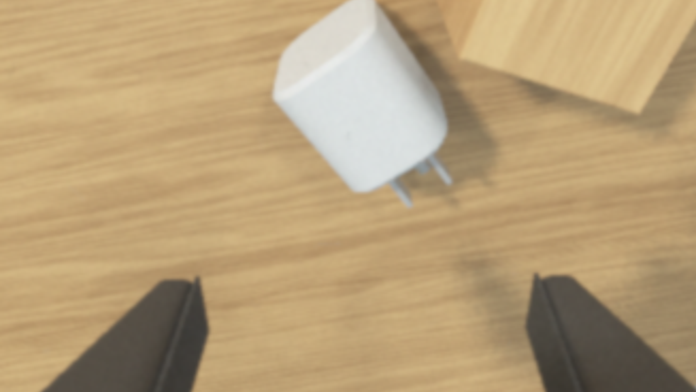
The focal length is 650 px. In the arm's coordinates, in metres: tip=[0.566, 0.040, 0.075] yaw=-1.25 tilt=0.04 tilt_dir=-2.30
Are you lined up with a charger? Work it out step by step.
Charger: at (362, 99)
Spot straight below the gripper: (361, 129)
Offset right in the image ~ 0.001 m
Offset up in the image ~ 0.008 m
Image right, in the arm's axes = (cos(yaw), sin(yaw)) = (cos(-1.25), sin(-1.25)) = (0.315, -0.949)
Image up, in the arm's axes = (-sin(yaw), cos(yaw)) = (0.949, 0.315)
Move = offset right * image right + offset up * image up = 0.001 * (0.315, -0.949) + 0.008 * (0.949, 0.315) = (0.008, 0.002) m
Goal = tip + move = (0.566, 0.040) + (0.008, 0.002) = (0.574, 0.042) m
Distance to move = sqrt(0.008**2 + 0.002**2) = 0.008 m
Lined up (within 0.02 m)? 0.008 < 0.02, so yes
